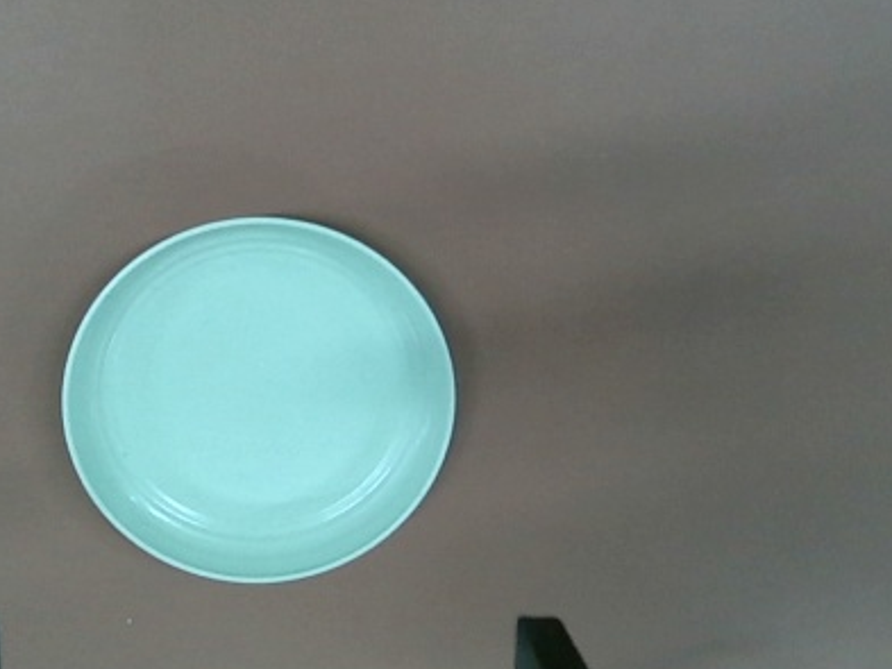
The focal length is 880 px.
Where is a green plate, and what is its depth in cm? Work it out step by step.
Location: (259, 386)
Endpoints: (64, 400), (455, 400)
Span in pixels = 455 - 64 = 391 px
Actual span ~ 19.8 cm
Distance from the camera = focal length * actual span / span in pixels = 880 * 19.8 / 391 = 44.6 cm
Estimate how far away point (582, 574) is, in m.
0.516
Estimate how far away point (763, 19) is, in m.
0.434
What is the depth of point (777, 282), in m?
0.473
